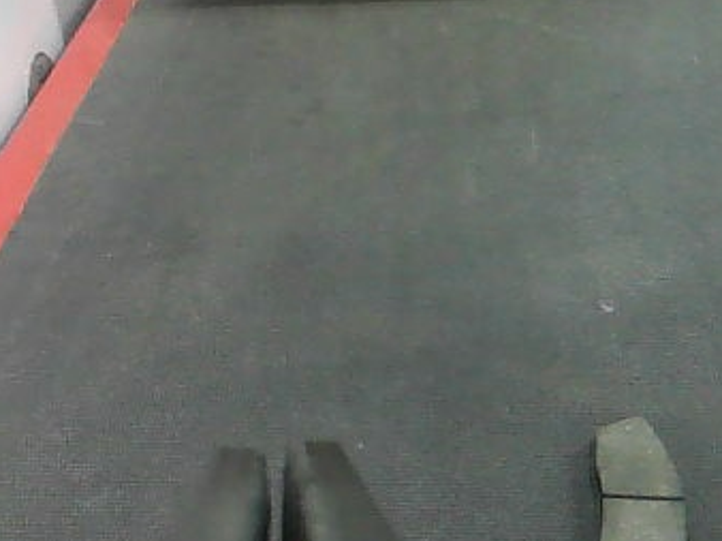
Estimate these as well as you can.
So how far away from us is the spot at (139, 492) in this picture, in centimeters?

approx. 47.9 centimeters

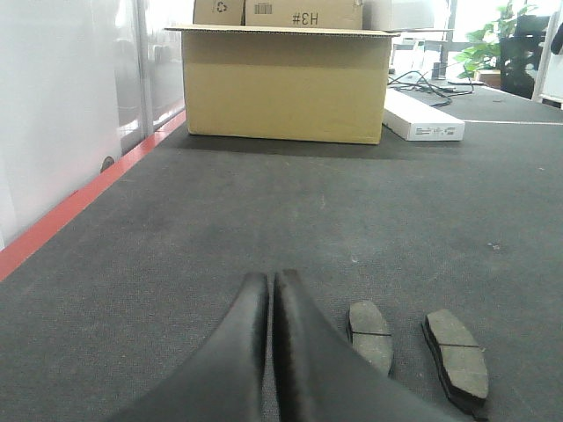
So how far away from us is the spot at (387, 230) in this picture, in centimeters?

approx. 57.4 centimeters

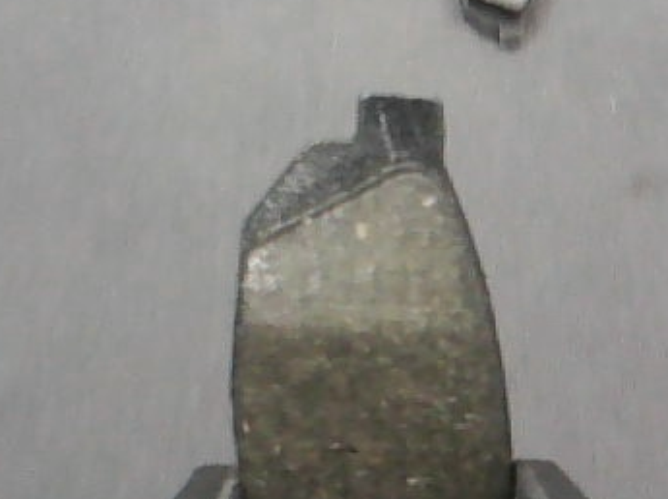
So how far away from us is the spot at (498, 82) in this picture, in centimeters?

approx. 38.0 centimeters

